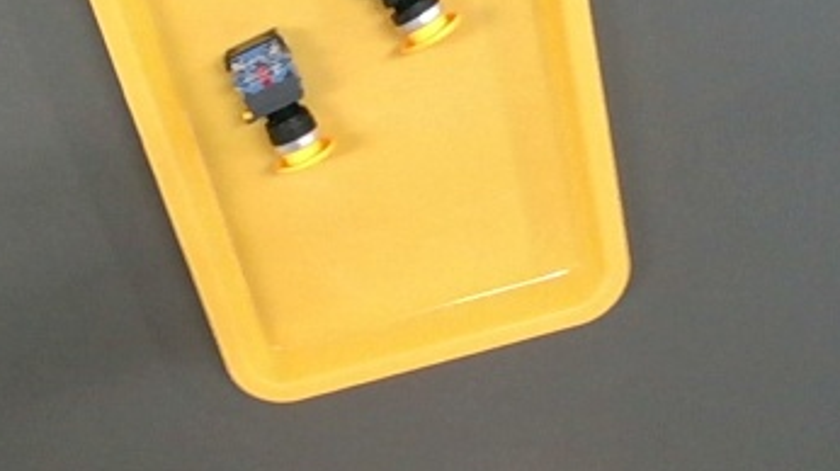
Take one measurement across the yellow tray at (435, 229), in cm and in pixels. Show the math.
Actual size ≈ 26.5 cm
Edge pixels: (150, 163), (593, 34)
Apparent size = √((593 - 150)² + (163 - 34)²) = 461 px
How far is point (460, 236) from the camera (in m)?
0.609
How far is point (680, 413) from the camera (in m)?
0.674
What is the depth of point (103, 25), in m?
0.515
